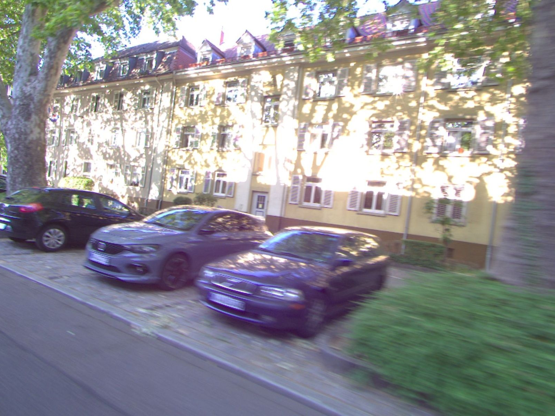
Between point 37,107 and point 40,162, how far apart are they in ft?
5.32

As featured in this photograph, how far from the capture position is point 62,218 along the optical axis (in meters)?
8.03

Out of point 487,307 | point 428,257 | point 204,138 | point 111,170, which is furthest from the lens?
point 111,170

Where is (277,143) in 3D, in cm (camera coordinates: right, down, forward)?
(-1, -366, 2021)

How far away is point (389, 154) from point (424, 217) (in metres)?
3.43

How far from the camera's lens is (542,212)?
158 inches

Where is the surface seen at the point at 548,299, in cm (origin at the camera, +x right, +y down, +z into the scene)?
(301, 98, 378)

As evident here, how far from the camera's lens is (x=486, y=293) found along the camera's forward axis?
12.6ft

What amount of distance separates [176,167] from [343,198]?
1289 centimetres

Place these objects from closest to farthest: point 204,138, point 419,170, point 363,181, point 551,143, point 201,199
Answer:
point 551,143, point 419,170, point 363,181, point 201,199, point 204,138

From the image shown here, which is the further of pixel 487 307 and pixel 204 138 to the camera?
pixel 204 138

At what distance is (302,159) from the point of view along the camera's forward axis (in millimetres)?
19438

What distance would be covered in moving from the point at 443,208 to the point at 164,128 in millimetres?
19403

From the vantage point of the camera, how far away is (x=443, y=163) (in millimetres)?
15659

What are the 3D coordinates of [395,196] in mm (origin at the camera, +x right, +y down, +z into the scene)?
(5693, -552, 16561)

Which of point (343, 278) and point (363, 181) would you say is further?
point (363, 181)

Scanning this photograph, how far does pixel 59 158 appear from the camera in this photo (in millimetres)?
32692

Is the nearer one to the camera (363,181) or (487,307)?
(487,307)

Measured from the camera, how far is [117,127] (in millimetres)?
28384

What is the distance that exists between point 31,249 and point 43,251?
1.59ft

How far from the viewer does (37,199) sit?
7807mm

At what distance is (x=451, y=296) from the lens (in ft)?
13.0

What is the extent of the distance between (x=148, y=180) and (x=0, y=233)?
18645 millimetres
